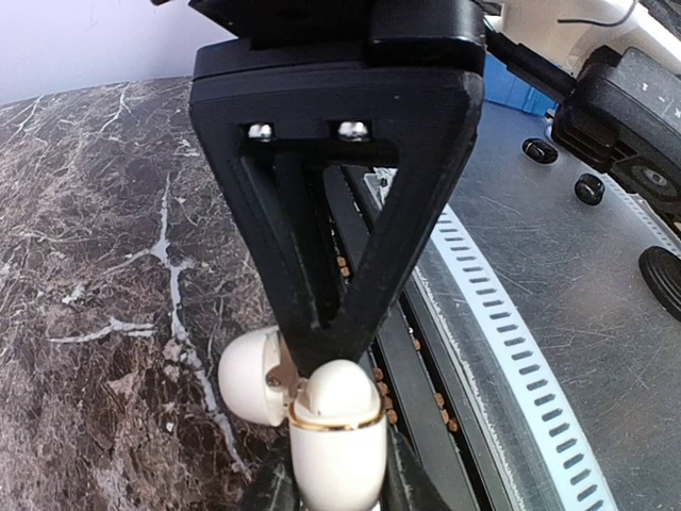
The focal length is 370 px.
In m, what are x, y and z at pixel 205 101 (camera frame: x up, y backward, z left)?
(0.035, -0.074, 0.028)

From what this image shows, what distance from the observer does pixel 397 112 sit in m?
0.063

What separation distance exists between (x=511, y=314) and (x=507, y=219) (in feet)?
0.386

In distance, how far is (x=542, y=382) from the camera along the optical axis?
0.632 feet

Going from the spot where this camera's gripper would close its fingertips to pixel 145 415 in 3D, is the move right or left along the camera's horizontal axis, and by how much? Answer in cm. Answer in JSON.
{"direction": "left", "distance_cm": 9.6}

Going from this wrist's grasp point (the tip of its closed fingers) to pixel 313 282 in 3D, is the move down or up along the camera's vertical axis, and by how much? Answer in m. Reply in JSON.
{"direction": "up", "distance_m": 0.047}

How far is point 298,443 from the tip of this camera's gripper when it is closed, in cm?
2.9

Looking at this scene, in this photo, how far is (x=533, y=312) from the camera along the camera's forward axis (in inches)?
9.20

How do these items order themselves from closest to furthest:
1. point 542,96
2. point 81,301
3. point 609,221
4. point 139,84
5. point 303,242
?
point 303,242
point 81,301
point 609,221
point 139,84
point 542,96

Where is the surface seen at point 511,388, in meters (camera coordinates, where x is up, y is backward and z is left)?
(-0.078, -0.189, -0.106)

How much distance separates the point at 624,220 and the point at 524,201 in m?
0.174

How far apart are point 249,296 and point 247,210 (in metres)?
0.144

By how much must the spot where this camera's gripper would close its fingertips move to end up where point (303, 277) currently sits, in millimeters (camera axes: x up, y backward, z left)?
(49, -2, 10)

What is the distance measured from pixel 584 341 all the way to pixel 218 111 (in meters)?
0.272

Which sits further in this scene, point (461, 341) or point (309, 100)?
point (461, 341)

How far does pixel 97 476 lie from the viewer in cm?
12.6

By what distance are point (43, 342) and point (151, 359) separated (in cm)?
7.7

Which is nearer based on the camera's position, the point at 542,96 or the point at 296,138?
the point at 296,138

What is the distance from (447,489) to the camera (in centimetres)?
14.7

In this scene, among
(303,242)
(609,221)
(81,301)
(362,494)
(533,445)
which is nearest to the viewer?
(362,494)

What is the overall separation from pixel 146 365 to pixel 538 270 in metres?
0.290

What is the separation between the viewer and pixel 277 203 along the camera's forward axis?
9.2cm

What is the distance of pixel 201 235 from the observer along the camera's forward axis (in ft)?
0.827

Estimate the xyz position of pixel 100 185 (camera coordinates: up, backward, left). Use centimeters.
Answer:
(6.4, -28.1, 20.9)

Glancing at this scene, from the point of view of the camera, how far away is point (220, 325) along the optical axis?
0.661 feet

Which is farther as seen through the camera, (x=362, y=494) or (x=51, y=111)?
(x=51, y=111)

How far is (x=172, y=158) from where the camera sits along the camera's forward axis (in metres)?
0.324
